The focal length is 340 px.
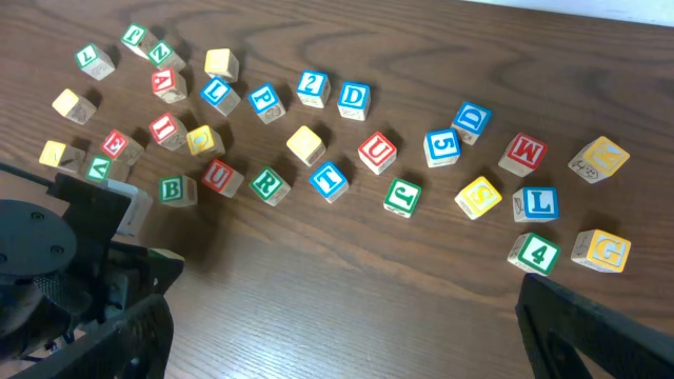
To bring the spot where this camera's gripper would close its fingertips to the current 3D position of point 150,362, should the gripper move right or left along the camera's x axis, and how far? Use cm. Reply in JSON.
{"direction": "left", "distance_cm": 4.6}

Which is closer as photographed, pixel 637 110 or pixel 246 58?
pixel 637 110

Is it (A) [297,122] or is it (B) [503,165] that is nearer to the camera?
(B) [503,165]

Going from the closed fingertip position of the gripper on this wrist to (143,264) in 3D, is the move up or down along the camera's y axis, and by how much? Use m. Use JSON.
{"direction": "down", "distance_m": 0.034}

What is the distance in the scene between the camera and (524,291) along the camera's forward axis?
0.301 feet

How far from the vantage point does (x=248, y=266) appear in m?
0.39

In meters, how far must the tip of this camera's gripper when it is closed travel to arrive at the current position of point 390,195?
0.26

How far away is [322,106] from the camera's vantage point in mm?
413

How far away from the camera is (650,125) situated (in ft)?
1.15

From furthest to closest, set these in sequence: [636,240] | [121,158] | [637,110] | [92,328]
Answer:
[121,158]
[637,110]
[636,240]
[92,328]

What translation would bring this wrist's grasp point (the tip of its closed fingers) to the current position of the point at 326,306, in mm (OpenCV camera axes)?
(-7, 92, 268)

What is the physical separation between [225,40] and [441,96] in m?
0.30

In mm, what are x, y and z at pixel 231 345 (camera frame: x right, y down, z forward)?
(-111, 172, 369)

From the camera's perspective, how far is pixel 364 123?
40.3 cm

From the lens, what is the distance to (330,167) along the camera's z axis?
36.5 centimetres

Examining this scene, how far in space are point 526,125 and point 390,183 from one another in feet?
0.53

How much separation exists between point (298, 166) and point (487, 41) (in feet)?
0.88

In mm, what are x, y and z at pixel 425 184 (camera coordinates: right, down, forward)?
(101, -3, 375)

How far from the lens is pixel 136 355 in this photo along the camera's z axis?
0.262 feet

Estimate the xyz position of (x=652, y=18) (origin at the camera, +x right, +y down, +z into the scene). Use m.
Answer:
(0.347, -0.184, 0.370)

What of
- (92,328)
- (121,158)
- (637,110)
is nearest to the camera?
(92,328)

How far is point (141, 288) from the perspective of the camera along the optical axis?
0.30m

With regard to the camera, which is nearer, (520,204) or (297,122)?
(520,204)

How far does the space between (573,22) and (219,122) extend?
17.23 inches

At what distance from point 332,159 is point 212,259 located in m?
0.18

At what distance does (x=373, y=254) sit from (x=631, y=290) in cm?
24.5

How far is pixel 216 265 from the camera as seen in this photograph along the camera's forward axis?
1.287 ft
